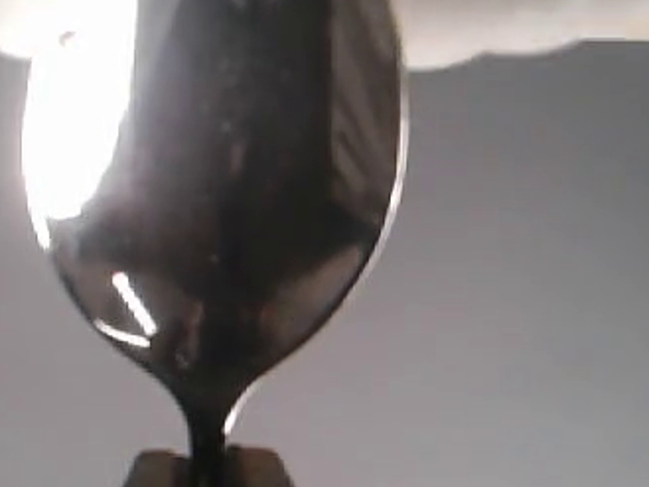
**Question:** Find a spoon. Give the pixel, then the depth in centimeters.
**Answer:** (216, 123), 10 cm

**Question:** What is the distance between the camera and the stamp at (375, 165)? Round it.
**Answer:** This image doesn't seem to have a stamp in it.

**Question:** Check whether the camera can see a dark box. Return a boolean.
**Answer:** False

